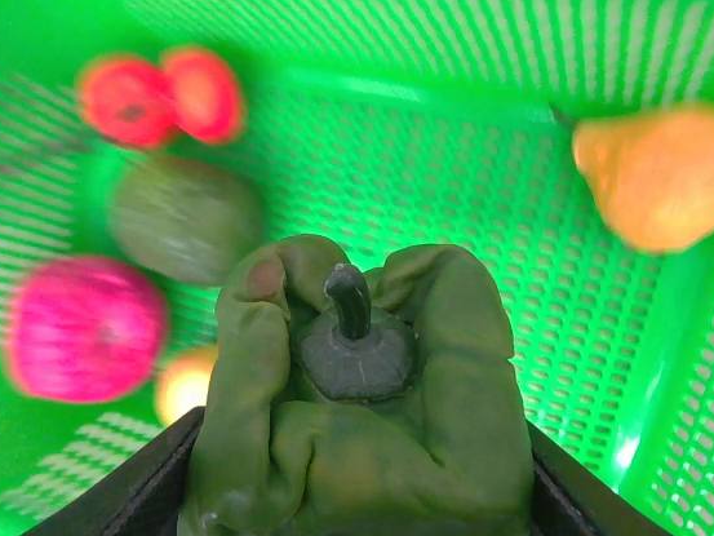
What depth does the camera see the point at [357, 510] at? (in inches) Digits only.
3.1
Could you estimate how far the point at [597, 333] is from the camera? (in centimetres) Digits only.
23.7
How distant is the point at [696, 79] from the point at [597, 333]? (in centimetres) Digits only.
11.3
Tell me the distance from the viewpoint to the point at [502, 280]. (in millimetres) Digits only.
242
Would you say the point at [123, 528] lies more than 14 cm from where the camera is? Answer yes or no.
no
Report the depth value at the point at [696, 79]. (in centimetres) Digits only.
17.7
